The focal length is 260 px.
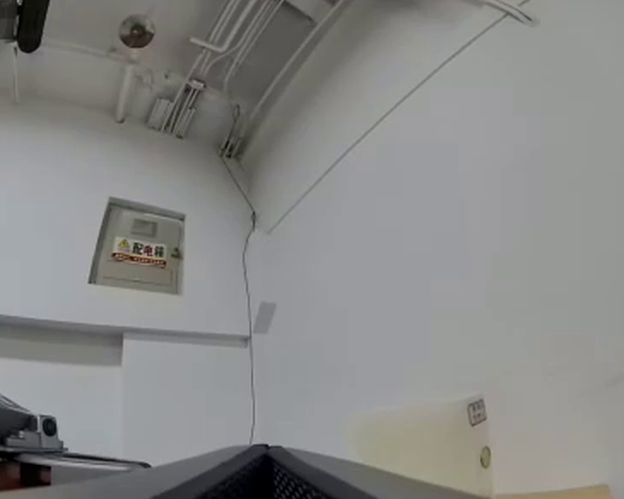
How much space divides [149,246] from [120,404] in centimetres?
81.5

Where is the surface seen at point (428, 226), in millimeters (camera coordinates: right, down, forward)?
(398, -88, 890)

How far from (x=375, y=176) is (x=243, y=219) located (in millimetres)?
968

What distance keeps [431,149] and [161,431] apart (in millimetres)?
1551

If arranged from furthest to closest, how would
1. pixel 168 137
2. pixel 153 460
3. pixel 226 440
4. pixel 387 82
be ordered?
pixel 168 137 > pixel 387 82 > pixel 226 440 > pixel 153 460

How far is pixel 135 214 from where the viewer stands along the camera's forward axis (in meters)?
1.29

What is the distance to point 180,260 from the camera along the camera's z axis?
1.30m

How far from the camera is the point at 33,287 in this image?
28.59 inches

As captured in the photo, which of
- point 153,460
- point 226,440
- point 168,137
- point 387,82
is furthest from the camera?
point 168,137

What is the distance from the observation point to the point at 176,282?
1.22 m

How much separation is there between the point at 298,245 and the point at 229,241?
1.574 feet

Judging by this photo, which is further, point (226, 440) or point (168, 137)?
point (168, 137)

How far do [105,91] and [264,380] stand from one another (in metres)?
2.27

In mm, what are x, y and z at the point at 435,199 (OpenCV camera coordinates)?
(426, -184, 900)

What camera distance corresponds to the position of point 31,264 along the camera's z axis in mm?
769

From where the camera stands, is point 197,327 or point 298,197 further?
point 298,197

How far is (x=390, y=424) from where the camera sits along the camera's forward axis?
357 millimetres

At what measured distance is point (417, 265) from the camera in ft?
2.88

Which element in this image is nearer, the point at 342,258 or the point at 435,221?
the point at 435,221

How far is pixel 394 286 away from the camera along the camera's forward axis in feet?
3.01

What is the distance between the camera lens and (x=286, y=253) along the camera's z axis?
1.42 metres

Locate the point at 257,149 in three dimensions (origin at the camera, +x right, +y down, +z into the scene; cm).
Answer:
(-40.9, -79.8, 201.9)

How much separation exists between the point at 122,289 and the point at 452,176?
4.635 ft
